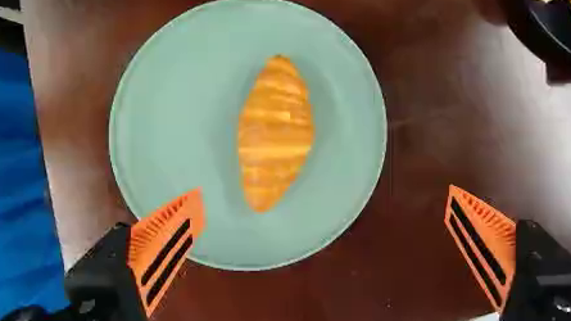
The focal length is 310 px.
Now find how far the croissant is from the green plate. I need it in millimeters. ~124 millimetres
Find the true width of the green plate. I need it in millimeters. ~259 millimetres
